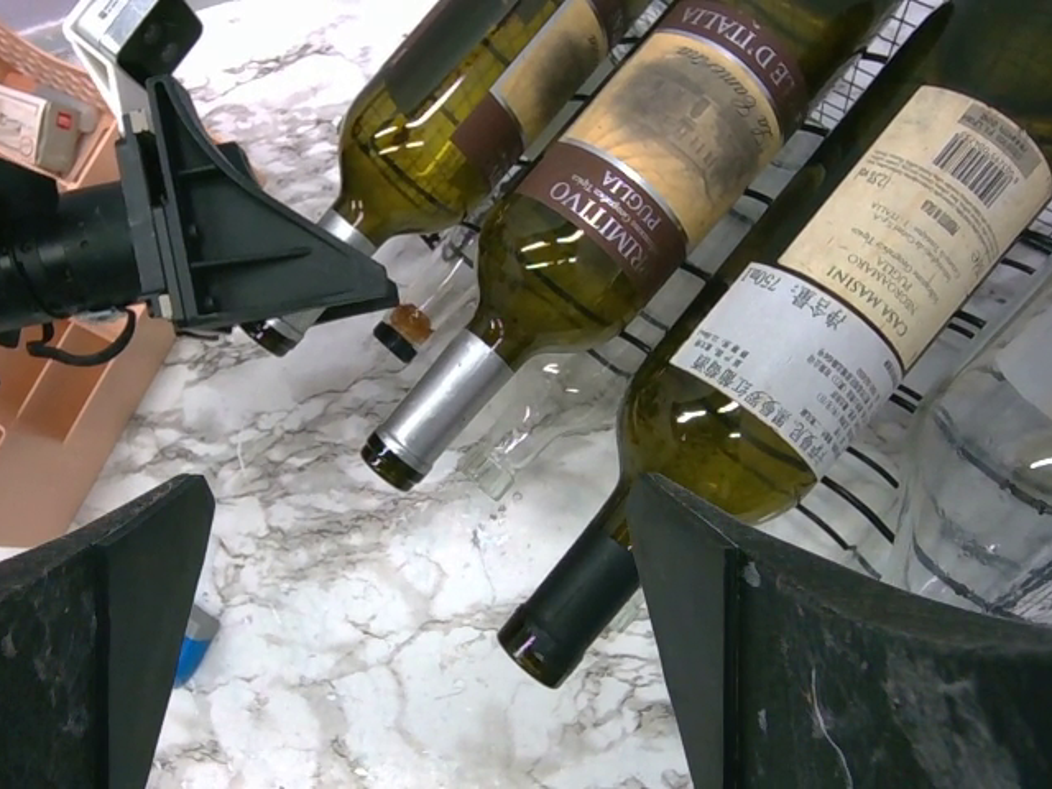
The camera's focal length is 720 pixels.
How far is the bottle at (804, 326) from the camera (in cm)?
23.9
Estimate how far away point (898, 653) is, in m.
0.063
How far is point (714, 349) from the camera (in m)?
0.237
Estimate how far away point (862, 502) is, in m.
0.365
